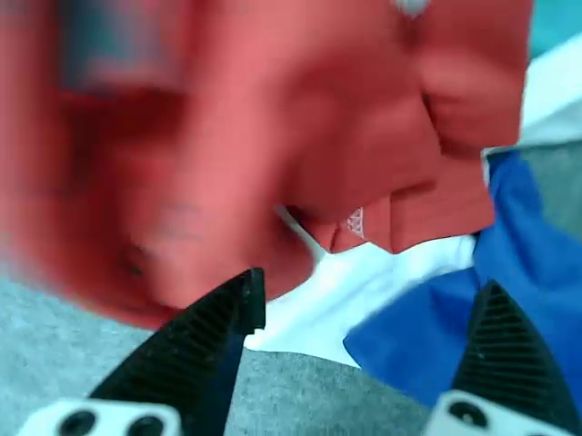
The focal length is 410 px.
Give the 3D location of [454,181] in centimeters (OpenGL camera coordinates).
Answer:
(8.6, 1.5, -20.4)

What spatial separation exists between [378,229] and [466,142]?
0.057 metres

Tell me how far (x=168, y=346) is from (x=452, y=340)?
0.190 m

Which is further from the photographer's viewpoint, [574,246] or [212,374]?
[574,246]

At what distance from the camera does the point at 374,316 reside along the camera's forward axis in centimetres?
22.9

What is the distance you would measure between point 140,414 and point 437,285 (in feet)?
0.605

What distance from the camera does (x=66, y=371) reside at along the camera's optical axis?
0.243 m

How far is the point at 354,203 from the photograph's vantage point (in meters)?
0.201

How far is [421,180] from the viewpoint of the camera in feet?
0.659

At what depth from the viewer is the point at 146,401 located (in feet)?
0.263

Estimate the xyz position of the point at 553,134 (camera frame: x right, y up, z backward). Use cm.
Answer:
(12.6, 3.6, -19.1)

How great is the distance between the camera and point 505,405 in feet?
0.249

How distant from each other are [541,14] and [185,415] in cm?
20.1

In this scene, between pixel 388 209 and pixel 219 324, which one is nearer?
pixel 219 324

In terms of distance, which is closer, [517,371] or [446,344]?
[517,371]

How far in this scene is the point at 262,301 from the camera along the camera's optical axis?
125 mm

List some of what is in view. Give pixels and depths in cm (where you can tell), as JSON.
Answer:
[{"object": "white shirt", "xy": [341, 310], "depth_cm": 22.6}, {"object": "blue shirt", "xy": [446, 331], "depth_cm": 23.3}, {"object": "red shirt", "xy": [274, 136]}]

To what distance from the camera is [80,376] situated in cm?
24.5
